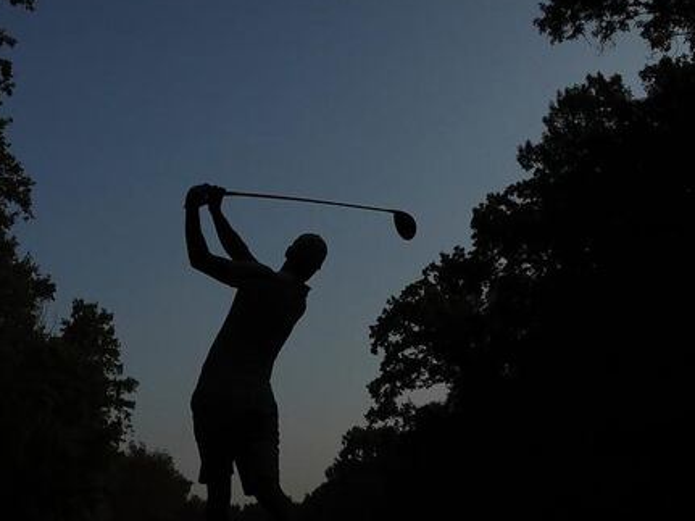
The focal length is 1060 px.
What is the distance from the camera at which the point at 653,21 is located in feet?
71.4

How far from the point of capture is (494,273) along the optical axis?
1471 inches

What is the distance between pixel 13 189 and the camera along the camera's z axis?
21.4 meters

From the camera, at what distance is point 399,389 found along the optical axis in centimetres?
4854

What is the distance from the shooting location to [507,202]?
40.9 m

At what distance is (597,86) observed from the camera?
36.7 meters

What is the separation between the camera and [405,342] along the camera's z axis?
48.3 metres

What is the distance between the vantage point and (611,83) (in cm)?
3663

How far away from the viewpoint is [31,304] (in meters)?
27.0
